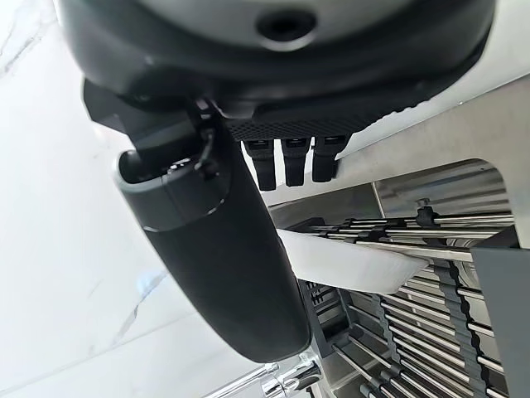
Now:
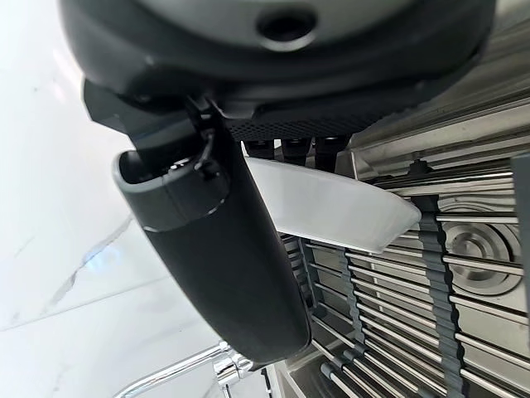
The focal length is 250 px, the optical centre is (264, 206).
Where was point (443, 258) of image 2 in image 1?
[457, 290]
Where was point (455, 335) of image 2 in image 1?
[477, 358]
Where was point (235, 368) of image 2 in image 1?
[281, 388]
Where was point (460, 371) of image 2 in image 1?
[486, 390]
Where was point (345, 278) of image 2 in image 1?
[375, 302]
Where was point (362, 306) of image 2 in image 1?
[394, 329]
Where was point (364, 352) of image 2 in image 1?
[401, 373]
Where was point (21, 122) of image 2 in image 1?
[85, 184]
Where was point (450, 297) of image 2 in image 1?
[468, 324]
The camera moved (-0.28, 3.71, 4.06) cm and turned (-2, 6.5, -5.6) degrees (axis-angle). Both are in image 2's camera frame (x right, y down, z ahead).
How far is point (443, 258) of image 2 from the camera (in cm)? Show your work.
Match in image 1: (457, 290)
Lens distortion: small
Without the rotation = (457, 290) rotated by (2, -6.5, 5.6) degrees = (406, 290)
Shift in x = 406 - 443 = -37 px
Pixels from centre = 406 - 264 = 142 px
Depth = (focal length * move right - pixels from centre * move ahead) / shift = (250 * (-0.28) - 142 * 4.06) / (-37) = (-70 - 576.52) / (-37) = -646.52 / (-37) = 17.5 cm
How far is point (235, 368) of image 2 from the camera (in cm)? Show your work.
Match in image 1: (281, 388)
Lens distortion: small
Without the rotation = (281, 388) rotated by (2, -6.5, 5.6) degrees = (236, 375)
Shift in y = 375 - 368 = 7 px, too small to triangulate
Estimated depth: about 35.1 cm
